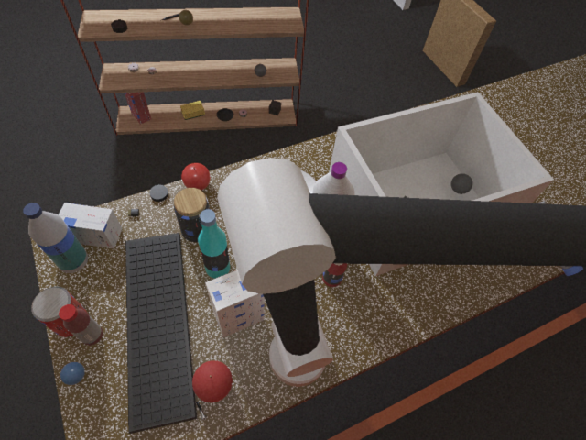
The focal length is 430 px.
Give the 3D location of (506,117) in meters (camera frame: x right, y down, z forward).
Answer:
(0.690, -0.329, 1.387)

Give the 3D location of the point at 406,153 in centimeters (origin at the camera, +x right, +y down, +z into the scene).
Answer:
(31.9, -18.6, 120.4)

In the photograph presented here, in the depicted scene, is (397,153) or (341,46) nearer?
(397,153)

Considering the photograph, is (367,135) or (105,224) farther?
(367,135)

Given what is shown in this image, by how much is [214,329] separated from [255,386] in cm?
15.3

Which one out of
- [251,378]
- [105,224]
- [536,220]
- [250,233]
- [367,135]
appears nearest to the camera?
[250,233]

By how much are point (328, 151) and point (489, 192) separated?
0.456 meters

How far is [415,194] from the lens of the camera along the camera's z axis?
119.5cm

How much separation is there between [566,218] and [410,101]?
6.628 ft

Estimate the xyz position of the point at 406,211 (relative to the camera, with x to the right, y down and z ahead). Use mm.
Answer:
(115, -9, 436)

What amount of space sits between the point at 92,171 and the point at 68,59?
0.838 meters

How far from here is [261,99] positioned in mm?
2294

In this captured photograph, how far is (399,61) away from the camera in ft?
8.310

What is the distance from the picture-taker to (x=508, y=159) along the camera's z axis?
3.479 feet

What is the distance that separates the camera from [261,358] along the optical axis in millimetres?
934

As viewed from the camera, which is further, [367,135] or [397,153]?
[397,153]

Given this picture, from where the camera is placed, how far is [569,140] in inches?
53.09

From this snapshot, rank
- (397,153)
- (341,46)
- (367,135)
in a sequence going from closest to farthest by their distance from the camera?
(367,135) < (397,153) < (341,46)

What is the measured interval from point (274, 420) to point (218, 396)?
0.716 metres

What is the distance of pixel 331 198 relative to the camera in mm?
432

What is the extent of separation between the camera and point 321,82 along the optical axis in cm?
239.3

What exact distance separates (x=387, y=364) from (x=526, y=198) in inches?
33.42

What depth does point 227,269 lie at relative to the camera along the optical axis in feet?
3.353
